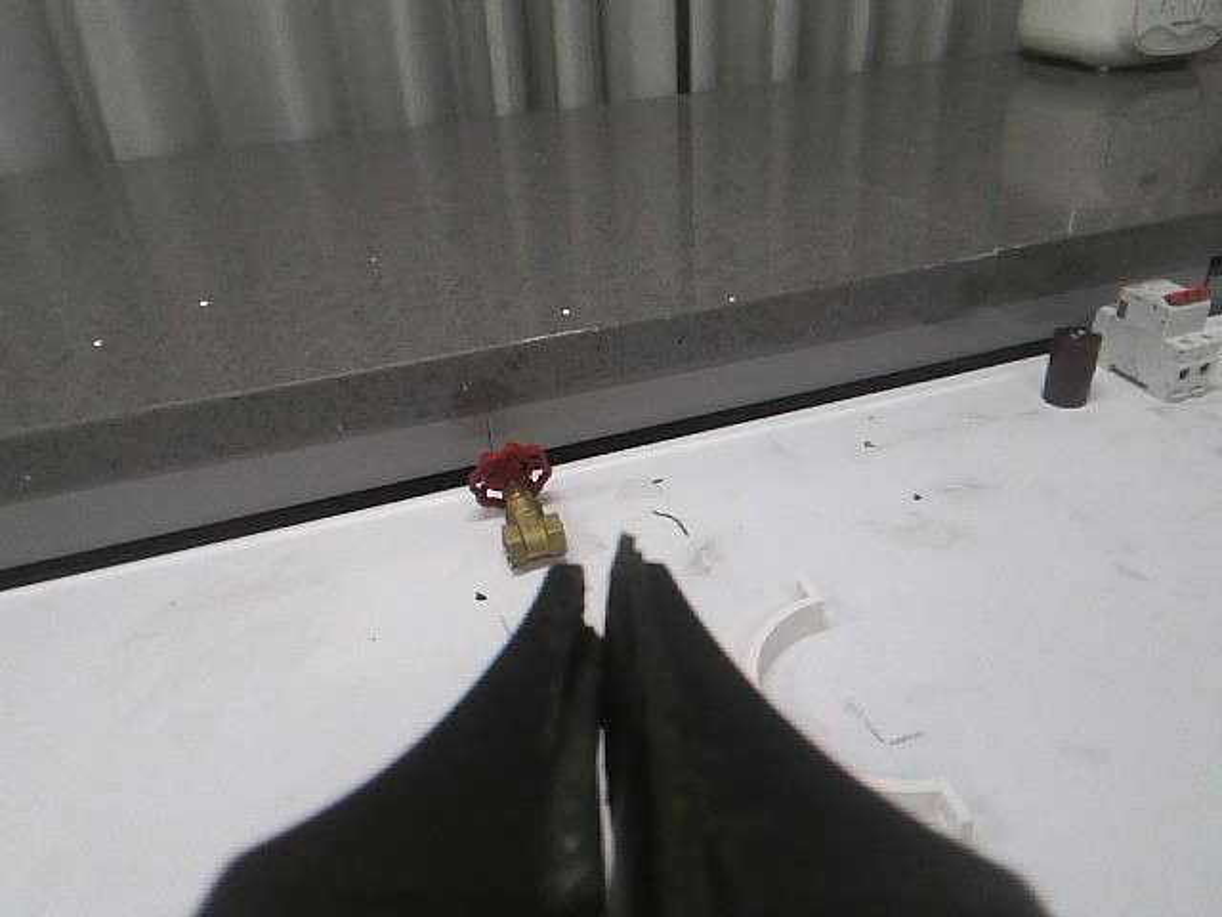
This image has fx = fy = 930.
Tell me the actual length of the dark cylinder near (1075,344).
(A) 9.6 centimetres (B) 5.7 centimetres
(B)
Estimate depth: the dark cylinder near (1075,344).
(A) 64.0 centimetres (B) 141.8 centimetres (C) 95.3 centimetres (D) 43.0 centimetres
(A)
